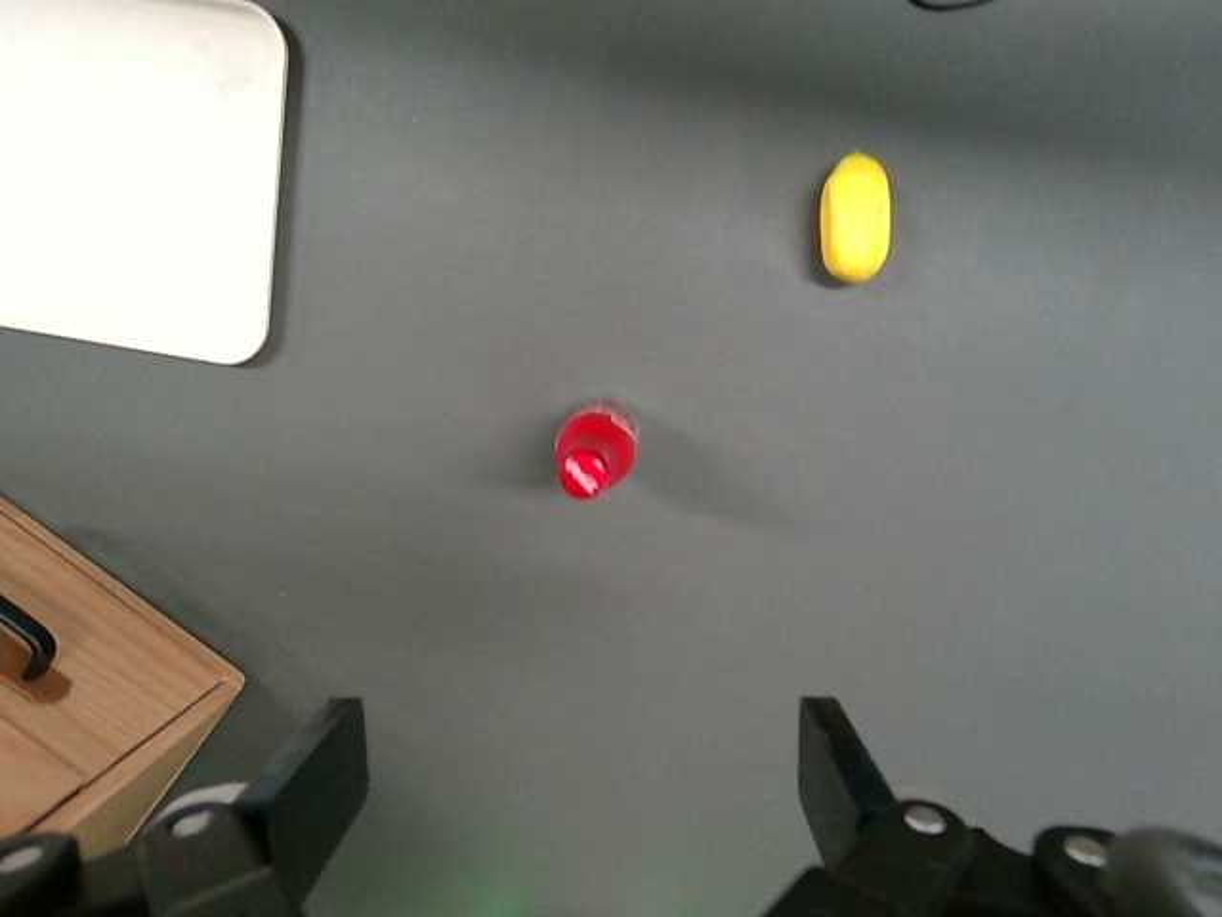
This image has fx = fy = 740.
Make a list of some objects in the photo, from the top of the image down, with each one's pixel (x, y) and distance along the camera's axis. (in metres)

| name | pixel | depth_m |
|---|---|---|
| white tray | [140, 140] | 0.555 |
| red bottle | [594, 449] | 0.416 |
| wooden drawer box | [90, 744] | 0.490 |

